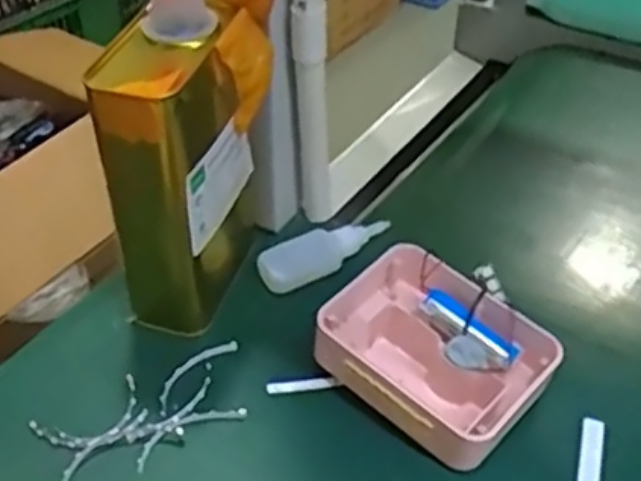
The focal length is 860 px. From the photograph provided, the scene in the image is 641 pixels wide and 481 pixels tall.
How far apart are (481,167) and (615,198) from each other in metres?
0.14

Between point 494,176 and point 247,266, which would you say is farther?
point 494,176

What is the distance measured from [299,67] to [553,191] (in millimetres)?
385

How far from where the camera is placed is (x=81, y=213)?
1.36 meters

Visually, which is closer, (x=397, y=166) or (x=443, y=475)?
(x=443, y=475)

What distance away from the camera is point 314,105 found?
0.61 meters

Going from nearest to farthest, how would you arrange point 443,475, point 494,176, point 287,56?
point 443,475 → point 287,56 → point 494,176

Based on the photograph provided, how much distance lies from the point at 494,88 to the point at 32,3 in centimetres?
106.5

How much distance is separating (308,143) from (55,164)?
79.4 cm

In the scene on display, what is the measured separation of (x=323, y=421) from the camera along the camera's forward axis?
554 millimetres

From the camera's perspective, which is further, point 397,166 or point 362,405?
point 397,166

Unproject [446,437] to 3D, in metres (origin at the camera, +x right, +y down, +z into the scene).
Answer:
(0.072, 0.114, 0.509)

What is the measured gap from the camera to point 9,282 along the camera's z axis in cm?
129.7

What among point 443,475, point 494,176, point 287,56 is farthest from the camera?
point 494,176

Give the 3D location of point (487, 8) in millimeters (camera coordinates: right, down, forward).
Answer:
(179, -252, 962)

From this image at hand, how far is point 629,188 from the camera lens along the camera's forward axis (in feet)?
2.89

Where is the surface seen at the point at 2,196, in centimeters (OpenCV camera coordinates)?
(-48.8, -6.8, 127.5)

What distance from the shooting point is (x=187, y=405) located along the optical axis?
0.55 metres

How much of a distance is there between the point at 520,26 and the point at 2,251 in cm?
81.4

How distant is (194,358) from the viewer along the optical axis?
57.9 centimetres

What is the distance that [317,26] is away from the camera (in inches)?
21.99

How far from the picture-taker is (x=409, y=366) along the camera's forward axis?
0.58 meters

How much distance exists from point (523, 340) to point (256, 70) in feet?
0.78
